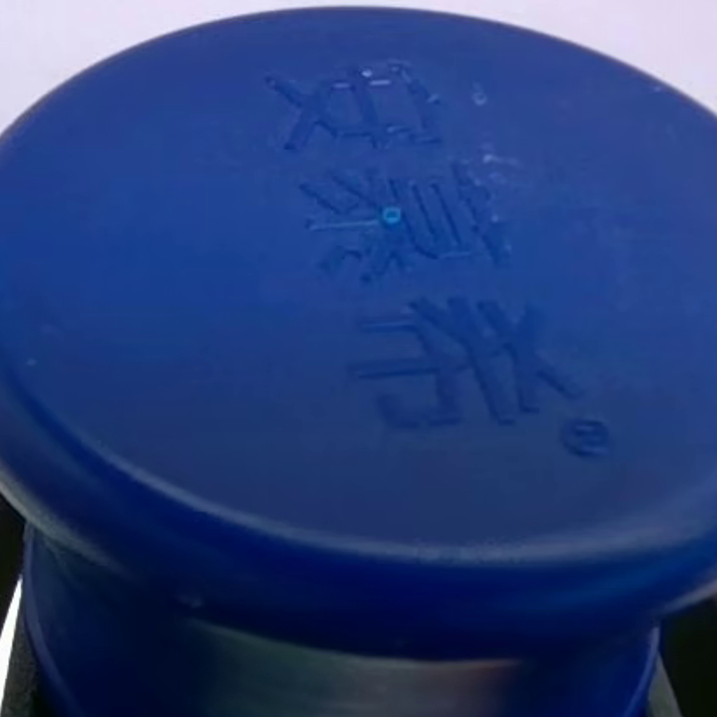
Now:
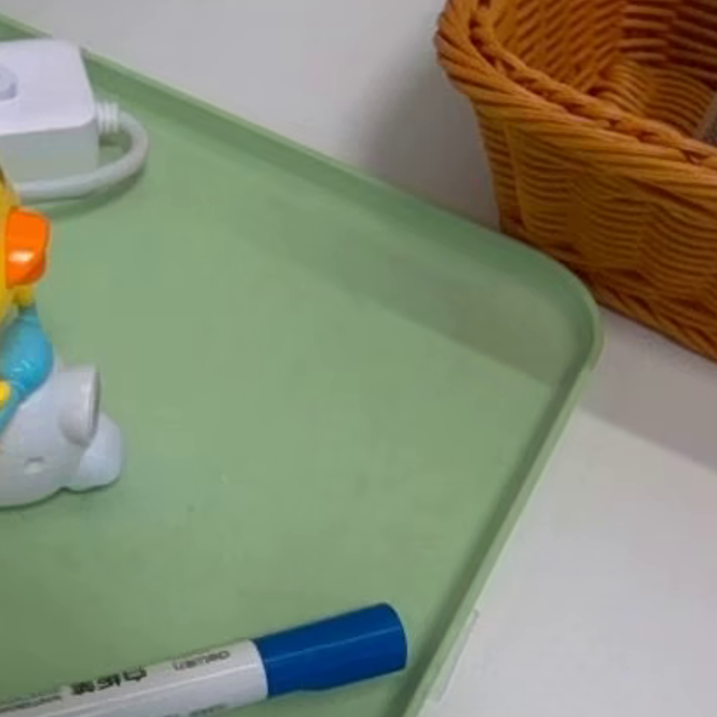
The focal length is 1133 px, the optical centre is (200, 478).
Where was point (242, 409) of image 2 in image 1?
out of view
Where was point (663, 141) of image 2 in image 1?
out of view
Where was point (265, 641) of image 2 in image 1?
out of view
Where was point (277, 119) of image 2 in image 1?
out of view
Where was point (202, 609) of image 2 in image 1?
out of view
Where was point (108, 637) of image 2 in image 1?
out of view
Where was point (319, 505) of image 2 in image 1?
out of view
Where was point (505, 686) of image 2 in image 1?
out of view
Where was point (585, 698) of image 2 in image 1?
out of view
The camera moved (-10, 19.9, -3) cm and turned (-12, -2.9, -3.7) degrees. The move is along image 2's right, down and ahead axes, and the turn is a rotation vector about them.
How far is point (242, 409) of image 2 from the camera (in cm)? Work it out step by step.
Match in image 1: out of view, so can't triangulate
Depth ≈ 34.1 cm
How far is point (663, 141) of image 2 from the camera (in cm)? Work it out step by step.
Match in image 1: out of view, so can't triangulate
Depth ≈ 29.3 cm
